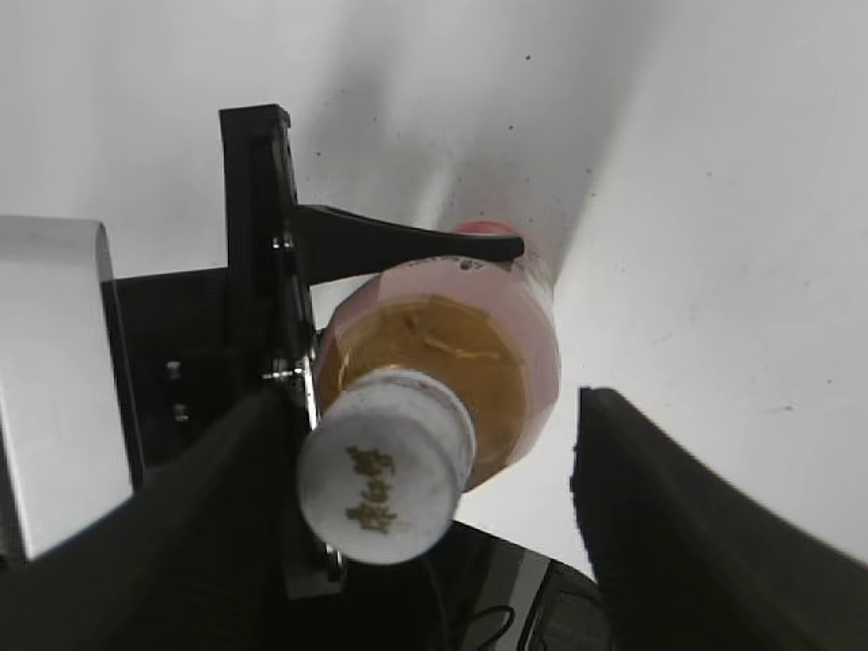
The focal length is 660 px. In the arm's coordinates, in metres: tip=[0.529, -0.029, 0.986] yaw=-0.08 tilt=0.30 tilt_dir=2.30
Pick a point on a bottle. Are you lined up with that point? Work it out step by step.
Bottle: pixel (446, 353)
Spot straight below the gripper: (430, 440)
Error right in the picture ≈ -0.001 m
Error up in the picture ≈ 0.009 m
Picture right, in the arm's axes = (cos(yaw), sin(yaw)) = (cos(-0.08), sin(-0.08)) = (0.997, -0.080)
Picture up, in the arm's axes = (-sin(yaw), cos(yaw)) = (0.080, 0.997)
Move = error right × picture right + error up × picture up = -0.001 × (0.997, -0.080) + 0.009 × (0.080, 0.997) = (0.000, 0.009) m
New position = tip + move = (0.529, -0.029) + (0.000, 0.009) = (0.529, -0.020) m
Distance to move = √(0.000² + 0.009²) = 0.009 m
Lined up (within 0.02 m)? 0.009 < 0.02, so yes
